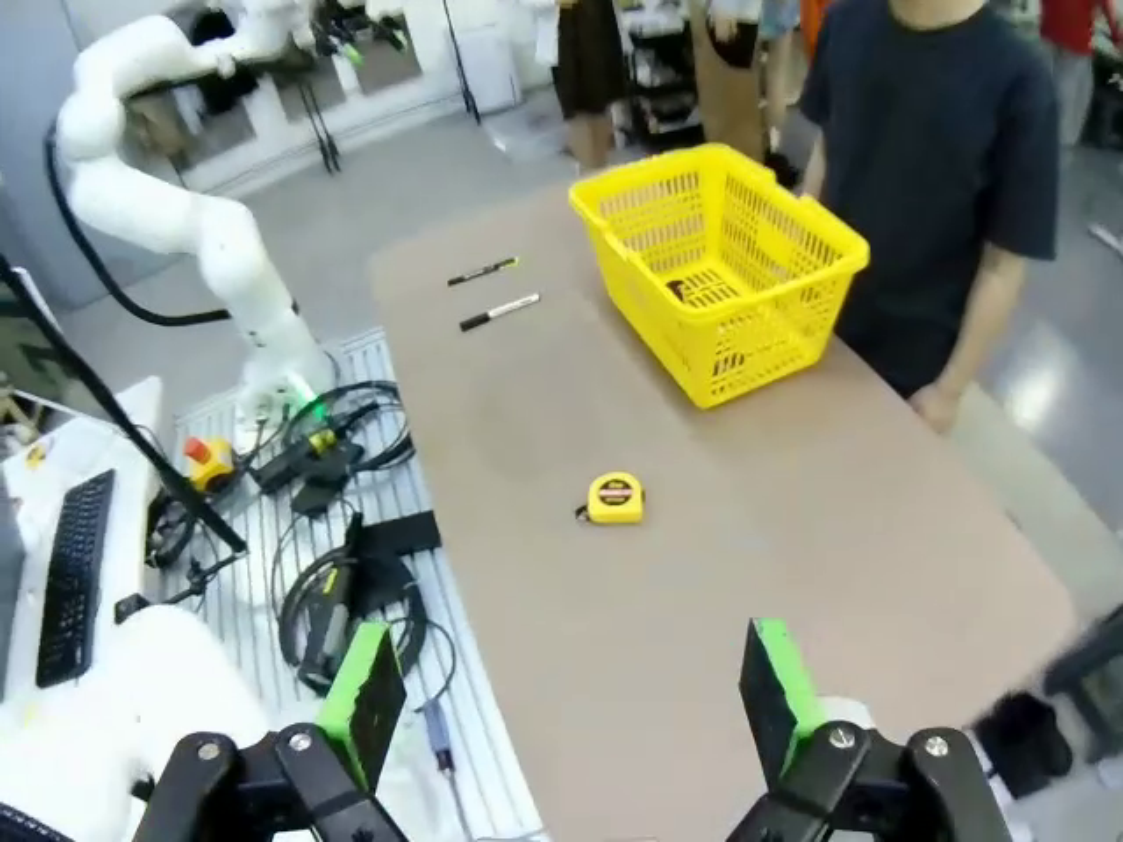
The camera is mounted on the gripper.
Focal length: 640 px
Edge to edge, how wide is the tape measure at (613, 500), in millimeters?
62 millimeters.
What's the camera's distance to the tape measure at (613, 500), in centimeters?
70.3 centimeters.
